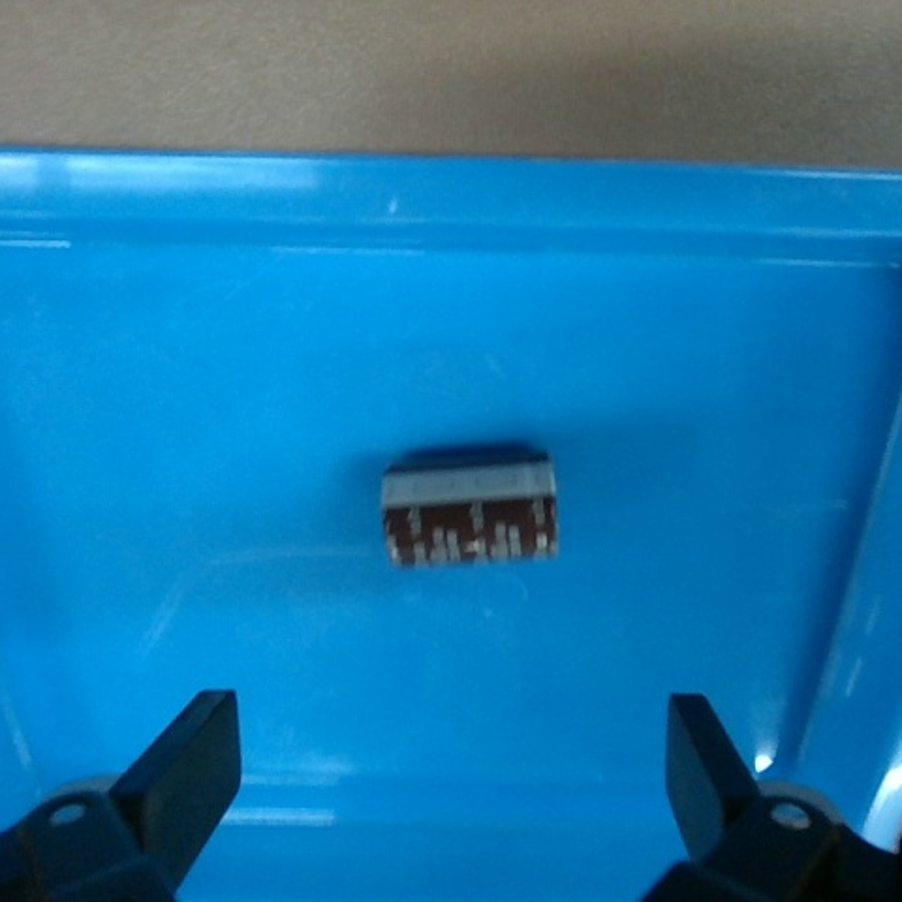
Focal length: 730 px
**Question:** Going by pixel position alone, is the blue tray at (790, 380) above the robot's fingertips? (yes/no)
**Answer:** yes

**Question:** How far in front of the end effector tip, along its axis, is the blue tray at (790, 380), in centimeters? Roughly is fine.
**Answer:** 5 centimeters

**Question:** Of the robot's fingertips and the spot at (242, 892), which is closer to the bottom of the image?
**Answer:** the spot at (242, 892)

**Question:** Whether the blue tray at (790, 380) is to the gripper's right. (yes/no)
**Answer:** yes

